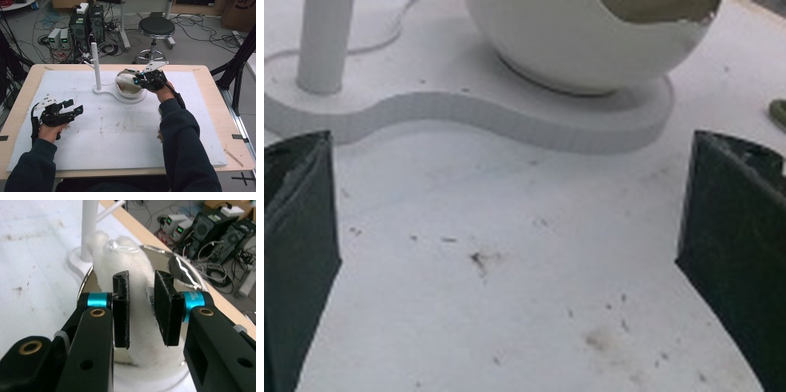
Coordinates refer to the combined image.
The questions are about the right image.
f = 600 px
3D distance between the white egg-shaped bowl at (537, 4) and the spot at pixel (590, 132) - 6.9 centimetres.
3D distance between the spot at pixel (662, 390) and the spot at pixel (318, 79) - 18.2 centimetres.
3D distance between the spot at pixel (340, 123) and the spot at pixel (668, 209) - 15.7 centimetres.
3D distance between the spot at pixel (540, 307) and the spot at pixel (274, 123) - 13.4 centimetres.
